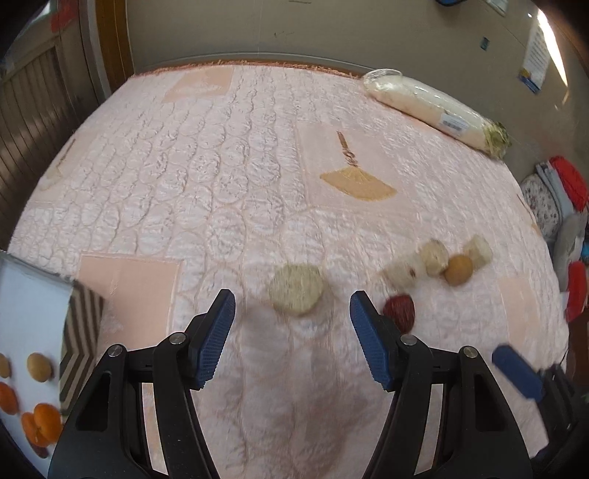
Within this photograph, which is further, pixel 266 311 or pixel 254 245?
pixel 254 245

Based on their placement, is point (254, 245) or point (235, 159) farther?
point (235, 159)

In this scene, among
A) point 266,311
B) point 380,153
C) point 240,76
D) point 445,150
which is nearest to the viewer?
point 266,311

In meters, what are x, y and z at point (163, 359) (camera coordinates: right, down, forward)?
(-0.044, 0.041, 0.061)

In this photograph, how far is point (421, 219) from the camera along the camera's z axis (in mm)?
186

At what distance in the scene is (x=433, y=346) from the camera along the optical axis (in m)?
0.127

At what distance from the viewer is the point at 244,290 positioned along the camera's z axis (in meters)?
0.135

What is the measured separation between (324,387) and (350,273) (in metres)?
0.077

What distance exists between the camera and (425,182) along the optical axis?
21.7 cm

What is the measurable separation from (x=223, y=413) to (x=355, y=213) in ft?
0.556

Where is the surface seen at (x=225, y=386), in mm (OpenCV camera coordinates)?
(-37, 82, 105)

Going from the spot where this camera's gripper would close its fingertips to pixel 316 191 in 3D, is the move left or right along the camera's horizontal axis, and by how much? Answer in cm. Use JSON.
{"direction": "right", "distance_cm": 2.1}

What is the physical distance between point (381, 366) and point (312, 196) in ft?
0.455

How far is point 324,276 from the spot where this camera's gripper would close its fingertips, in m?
0.030

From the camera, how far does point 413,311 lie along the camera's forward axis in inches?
4.88

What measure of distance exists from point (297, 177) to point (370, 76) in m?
0.254

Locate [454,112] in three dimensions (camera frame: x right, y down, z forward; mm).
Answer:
(265, -207, 252)

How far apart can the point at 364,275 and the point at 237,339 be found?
3.67 inches

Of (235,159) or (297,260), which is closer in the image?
(297,260)

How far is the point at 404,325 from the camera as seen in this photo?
0.121m

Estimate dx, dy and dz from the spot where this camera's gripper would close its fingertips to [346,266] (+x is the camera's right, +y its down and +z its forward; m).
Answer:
(0.038, -0.017, 0.022)

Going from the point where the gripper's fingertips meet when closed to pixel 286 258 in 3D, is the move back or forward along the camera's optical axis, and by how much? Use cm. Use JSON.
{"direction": "forward", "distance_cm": 2.0}

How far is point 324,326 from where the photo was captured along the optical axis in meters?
0.130

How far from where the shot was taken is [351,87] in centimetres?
32.5

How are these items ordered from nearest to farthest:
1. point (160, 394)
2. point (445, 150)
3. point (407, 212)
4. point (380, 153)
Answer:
1. point (160, 394)
2. point (407, 212)
3. point (380, 153)
4. point (445, 150)

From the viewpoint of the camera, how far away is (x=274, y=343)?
0.399 feet

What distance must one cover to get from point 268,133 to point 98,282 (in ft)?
0.690
